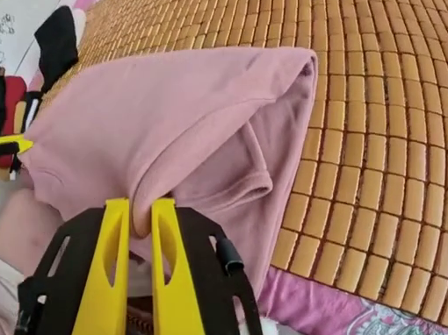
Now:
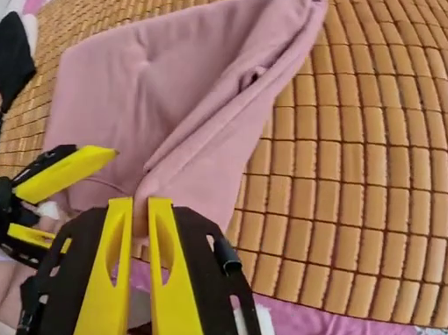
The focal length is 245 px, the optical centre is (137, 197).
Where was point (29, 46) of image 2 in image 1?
[75, 37]
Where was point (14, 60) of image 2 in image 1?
[59, 48]
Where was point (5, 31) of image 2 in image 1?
[55, 22]
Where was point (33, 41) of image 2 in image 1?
[80, 34]
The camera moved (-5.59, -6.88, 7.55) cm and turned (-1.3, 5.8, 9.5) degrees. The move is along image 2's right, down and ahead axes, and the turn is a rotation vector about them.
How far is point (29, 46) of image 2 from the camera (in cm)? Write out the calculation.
Same point in image 1: (75, 37)
Lens distortion: too large to triangulate
Depth by eye ≈ 79.4 cm
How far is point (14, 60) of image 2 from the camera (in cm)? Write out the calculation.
Same point in image 1: (59, 48)
Lens distortion: too large to triangulate
Depth by eye ≈ 78.6 cm
